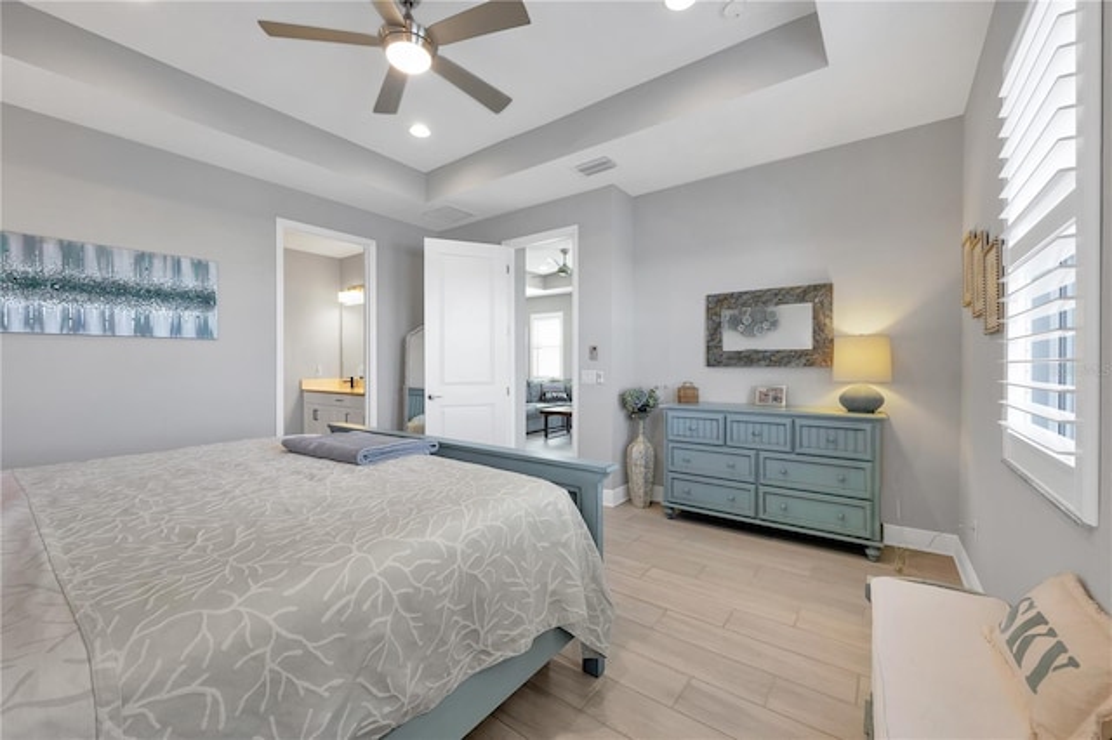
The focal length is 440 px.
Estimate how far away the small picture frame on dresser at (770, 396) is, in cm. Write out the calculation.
Edges: (753, 396), (787, 396)
True span ~ 24.8 cm
Span in the image = 787 - 753 = 34 px
Depth = focal length * true span / span in the image = 440 * 24.8 / 34 = 320.9 cm
